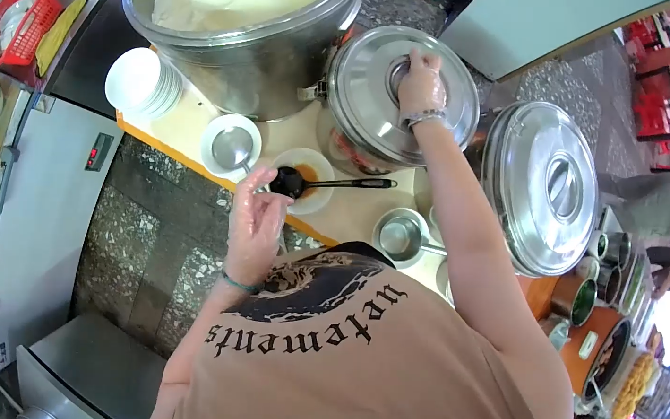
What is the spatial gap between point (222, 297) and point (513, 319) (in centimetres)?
32.7

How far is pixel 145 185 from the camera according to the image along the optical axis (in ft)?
4.28

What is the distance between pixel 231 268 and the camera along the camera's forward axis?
0.32m

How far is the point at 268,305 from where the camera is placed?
0.27 m

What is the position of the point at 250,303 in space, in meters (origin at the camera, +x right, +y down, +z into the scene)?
(-0.086, 0.097, 0.279)

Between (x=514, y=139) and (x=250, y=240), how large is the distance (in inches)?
18.62

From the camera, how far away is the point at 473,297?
11.13 inches

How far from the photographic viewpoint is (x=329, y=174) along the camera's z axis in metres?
0.77

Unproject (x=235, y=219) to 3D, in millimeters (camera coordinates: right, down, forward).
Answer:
(-115, 11, 323)

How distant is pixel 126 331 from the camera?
124.1 cm

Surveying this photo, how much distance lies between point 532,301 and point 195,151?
3.937 ft

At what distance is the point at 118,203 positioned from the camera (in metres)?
1.28

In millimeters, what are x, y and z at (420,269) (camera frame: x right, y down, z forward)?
(252, 171, 815)

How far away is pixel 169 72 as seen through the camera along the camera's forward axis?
605 millimetres

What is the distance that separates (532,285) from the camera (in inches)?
31.83
